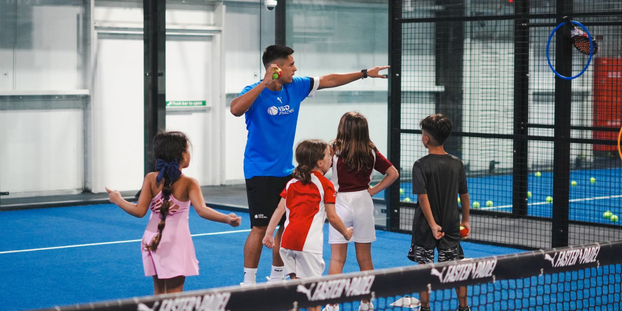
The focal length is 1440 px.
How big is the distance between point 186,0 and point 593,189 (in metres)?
6.93

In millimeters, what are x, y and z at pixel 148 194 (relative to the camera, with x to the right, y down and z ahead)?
(-845, 205, 7481)

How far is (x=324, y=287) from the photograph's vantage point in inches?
179

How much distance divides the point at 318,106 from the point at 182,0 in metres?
4.54

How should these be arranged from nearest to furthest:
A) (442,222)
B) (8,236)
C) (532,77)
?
(442,222), (8,236), (532,77)

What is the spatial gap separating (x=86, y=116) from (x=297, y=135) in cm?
381

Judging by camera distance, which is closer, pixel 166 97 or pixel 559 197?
pixel 559 197

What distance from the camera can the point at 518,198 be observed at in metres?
16.2

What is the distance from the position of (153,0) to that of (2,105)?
2.58 m

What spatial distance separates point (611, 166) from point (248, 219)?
502 inches

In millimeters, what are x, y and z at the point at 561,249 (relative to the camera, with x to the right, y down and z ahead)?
(983, 369, 5645)

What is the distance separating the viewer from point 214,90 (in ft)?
71.0

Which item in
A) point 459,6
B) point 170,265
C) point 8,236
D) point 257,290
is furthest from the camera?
point 459,6

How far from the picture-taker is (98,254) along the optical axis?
1307cm

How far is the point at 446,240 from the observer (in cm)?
901

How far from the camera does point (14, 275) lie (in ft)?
37.5

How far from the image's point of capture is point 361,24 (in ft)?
55.3

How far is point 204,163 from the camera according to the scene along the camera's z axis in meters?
21.4

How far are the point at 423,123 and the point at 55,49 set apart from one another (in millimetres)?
11100

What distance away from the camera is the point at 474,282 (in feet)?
17.1

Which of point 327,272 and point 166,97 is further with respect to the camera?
point 166,97

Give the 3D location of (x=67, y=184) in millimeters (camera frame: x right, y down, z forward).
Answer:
(-3351, 394, 19852)

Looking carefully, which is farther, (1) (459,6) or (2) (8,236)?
(1) (459,6)
